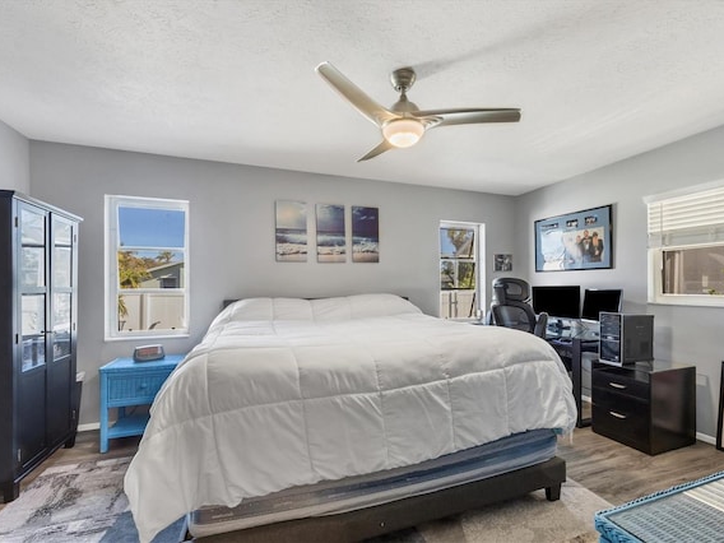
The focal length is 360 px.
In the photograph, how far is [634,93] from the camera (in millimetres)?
2262

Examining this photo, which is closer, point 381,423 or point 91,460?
point 381,423

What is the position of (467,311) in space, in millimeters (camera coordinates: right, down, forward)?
(1414, 539, 4773)

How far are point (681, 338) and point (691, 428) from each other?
27.9 inches

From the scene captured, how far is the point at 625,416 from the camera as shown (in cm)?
274

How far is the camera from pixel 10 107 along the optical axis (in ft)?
8.26

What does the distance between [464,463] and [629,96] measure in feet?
8.16

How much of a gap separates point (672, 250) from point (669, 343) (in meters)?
0.81

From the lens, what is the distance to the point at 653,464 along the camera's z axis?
2.45 m

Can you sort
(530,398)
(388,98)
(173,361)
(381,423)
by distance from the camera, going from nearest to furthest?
1. (381,423)
2. (530,398)
3. (388,98)
4. (173,361)

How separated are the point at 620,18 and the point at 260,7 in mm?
1639

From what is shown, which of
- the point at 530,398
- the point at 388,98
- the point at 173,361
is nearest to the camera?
the point at 530,398

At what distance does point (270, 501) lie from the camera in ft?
4.96

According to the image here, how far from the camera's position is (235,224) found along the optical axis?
3.63 m

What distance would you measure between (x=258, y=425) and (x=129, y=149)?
3.00m

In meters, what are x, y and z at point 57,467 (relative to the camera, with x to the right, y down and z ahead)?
(-2.07, 1.34, 2.51)

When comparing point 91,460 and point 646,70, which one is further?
point 91,460

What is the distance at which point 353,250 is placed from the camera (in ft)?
13.4

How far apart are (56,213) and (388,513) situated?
293 cm

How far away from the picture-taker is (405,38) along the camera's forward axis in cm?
177

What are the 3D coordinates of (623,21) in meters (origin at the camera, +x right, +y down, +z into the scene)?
(1.23, -1.17, 1.65)

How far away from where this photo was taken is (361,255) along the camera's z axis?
4.11 meters

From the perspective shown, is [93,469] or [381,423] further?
[93,469]
